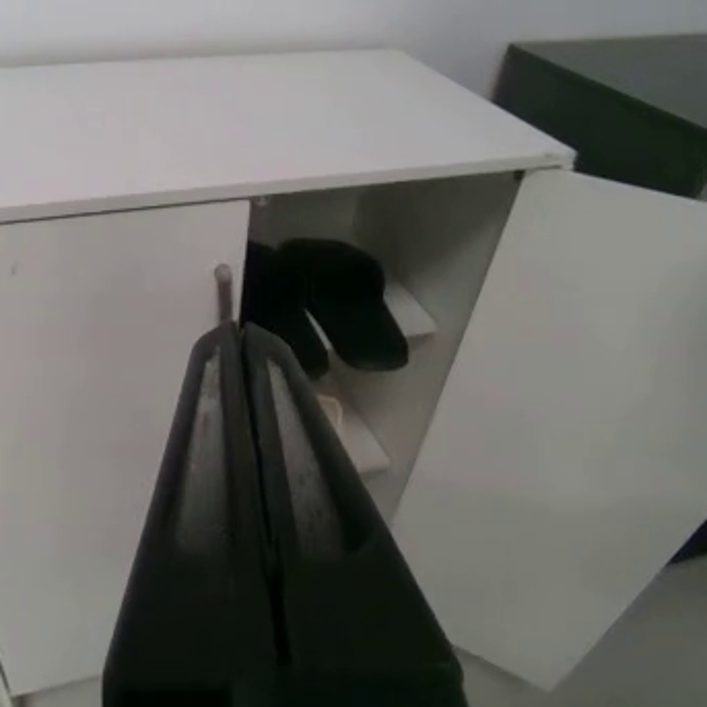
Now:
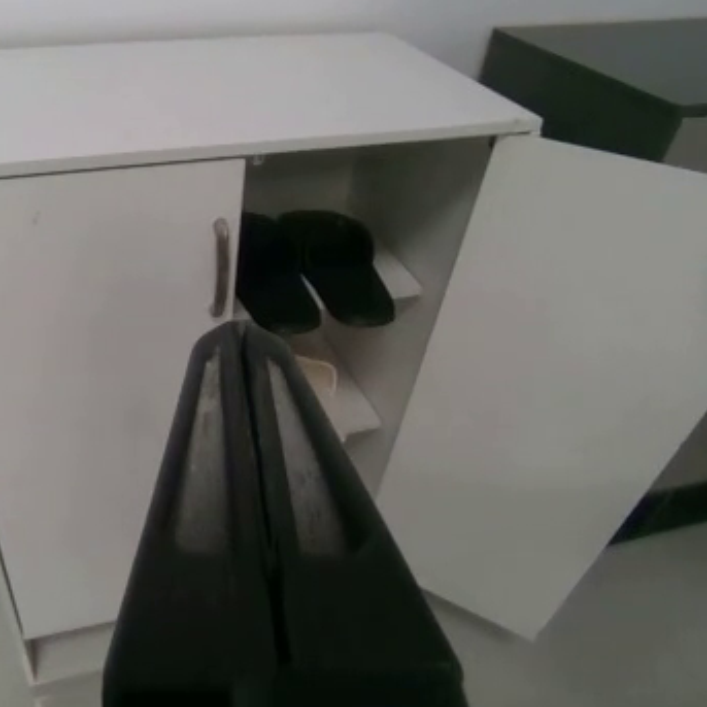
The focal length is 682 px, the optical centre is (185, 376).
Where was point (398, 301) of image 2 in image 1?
[411, 339]
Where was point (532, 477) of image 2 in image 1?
[555, 527]
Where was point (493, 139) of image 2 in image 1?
[520, 173]
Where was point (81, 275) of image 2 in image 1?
[66, 327]
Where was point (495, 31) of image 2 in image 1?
[511, 47]
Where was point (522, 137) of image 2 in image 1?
[552, 171]
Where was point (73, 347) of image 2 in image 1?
[58, 403]
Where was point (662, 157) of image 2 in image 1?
[702, 189]
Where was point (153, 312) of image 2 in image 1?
[147, 364]
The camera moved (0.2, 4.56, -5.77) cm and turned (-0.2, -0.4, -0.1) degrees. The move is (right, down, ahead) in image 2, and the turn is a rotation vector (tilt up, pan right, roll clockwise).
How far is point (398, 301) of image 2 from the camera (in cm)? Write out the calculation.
In image 1: (411, 339)
Lens distortion: small
Without the rotation = (411, 339) rotated by (0.2, 0.4, 0.1) degrees = (416, 337)
Disparity in y = 337 - 301 = 36 px
Pixels from centre = 337 - 376 = -39 px
Depth = (focal length · move down - pixels from centre · move ahead) / disparity = (682 · 4.56 - (-39) · (-5.77)) / 36 = (3109.92 - 225.03) / 36 = 2884.89 / 36 = 80.1 cm
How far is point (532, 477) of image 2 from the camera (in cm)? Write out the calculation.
In image 1: (555, 527)
Lens distortion: small
Without the rotation = (555, 527) rotated by (0.2, 0.4, 0.1) degrees = (561, 526)
Disparity in y = 526 - 477 = 49 px
Pixels from centre = 526 - 376 = 150 px
Depth = (focal length · move down - pixels from centre · move ahead) / disparity = (682 · 4.56 - 150 · (-5.77)) / 49 = (3109.92 - (-865.5)) / 49 = 3975.42 / 49 = 81.1 cm
